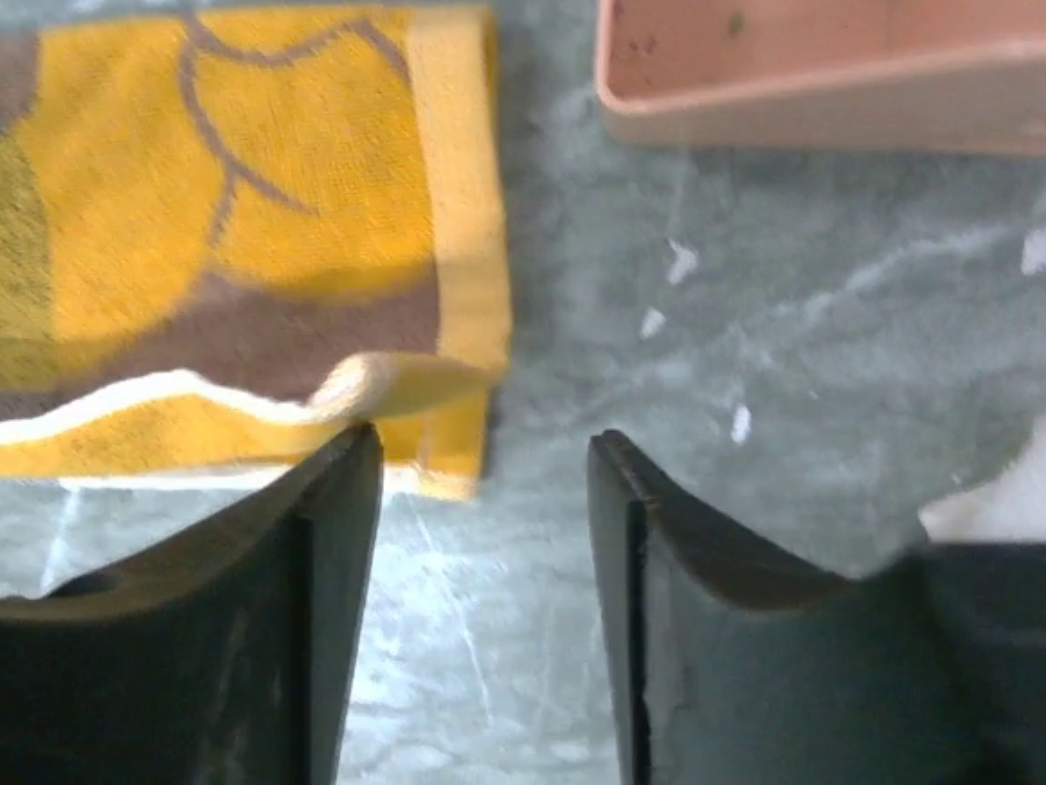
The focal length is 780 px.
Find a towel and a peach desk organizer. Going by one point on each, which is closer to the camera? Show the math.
Towel: at (121, 236), depth ≈ 18.8 cm
Peach desk organizer: at (884, 33), depth ≈ 16.6 cm
Comparison: 16.6 < 18.8
Closer: peach desk organizer
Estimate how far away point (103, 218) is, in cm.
18.8
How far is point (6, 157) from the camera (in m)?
0.19
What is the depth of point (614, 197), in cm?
18.1
